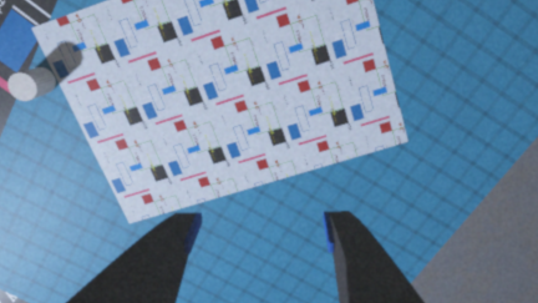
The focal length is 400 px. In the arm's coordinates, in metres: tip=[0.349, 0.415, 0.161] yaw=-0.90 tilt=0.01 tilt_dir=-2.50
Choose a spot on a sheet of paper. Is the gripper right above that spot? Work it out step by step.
Sheet of paper: at (231, 72)
Spot straight below the gripper: (277, 84)
Error right in the image ~ -0.043 m
Error up in the image ~ 0.011 m
Image right, in the arm's axes = (cos(yaw), sin(yaw)) = (cos(-0.90), sin(-0.90)) = (0.622, -0.783)
Image up, in the arm's axes = (-sin(yaw), cos(yaw)) = (0.783, 0.622)
Move = error right * image right + error up * image up = -0.043 * (0.622, -0.783) + 0.011 * (0.783, 0.622) = (-0.018, 0.041) m
Goal = tip + move = (0.349, 0.415) + (-0.018, 0.041) = (0.331, 0.456) m
Length of the move = sqrt((-0.018)**2 + 0.041**2) = 0.045 m
Lined up (within 0.02 m)? 0.045 >= 0.02, so no
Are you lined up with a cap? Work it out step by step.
Cap: at (31, 84)
Spot straight below the gripper: (277, 84)
Error right in the image ~ -0.211 m
Error up in the image ~ 0.009 m
Image right, in the arm's axes = (cos(yaw), sin(yaw)) = (cos(-0.90), sin(-0.90)) = (0.622, -0.783)
Image up, in the arm's axes = (-sin(yaw), cos(yaw)) = (0.783, 0.622)
Move = error right * image right + error up * image up = -0.211 * (0.622, -0.783) + 0.009 * (0.783, 0.622) = (-0.124, 0.171) m
Goal = tip + move = (0.349, 0.415) + (-0.124, 0.171) = (0.225, 0.586) m
Length of the move = sqrt((-0.124)**2 + 0.171**2) = 0.211 m
Lined up (within 0.02 m)? 0.211 >= 0.02, so no
